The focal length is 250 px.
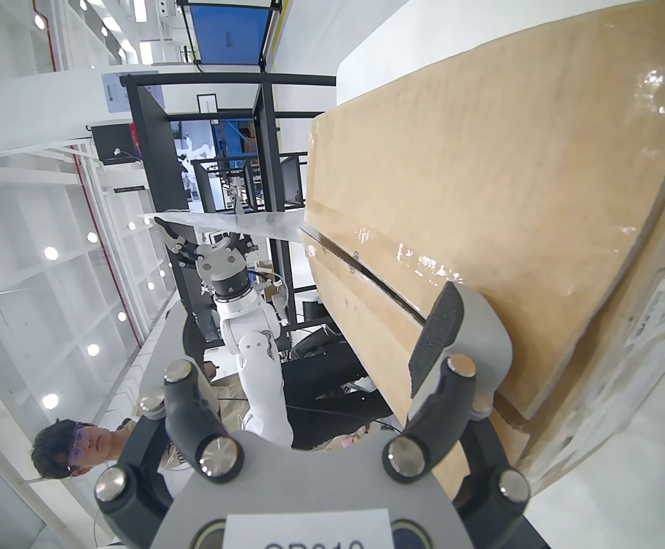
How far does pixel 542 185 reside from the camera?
7.1 centimetres

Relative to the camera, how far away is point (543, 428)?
0.08m

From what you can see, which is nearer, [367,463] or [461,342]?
[367,463]

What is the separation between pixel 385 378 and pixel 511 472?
146 mm

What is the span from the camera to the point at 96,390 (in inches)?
158.07

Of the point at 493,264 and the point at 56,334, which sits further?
the point at 56,334

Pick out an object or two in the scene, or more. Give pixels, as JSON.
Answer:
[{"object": "tape", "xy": [235, 223]}]

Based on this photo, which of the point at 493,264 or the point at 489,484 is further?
the point at 493,264

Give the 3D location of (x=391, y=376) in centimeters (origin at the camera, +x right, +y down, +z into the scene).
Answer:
(4.9, 8.0, 19.1)

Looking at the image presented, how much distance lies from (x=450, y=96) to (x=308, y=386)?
0.99 m

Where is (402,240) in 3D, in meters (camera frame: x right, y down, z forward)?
(0.043, -0.017, 0.143)

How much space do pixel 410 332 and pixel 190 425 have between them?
124 mm

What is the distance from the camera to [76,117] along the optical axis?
2.64m

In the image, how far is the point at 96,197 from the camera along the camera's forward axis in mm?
4082

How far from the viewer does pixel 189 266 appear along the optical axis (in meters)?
0.39

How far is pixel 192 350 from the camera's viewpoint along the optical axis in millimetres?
91

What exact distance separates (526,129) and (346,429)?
109.7cm

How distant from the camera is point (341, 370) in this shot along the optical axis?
1.00 metres
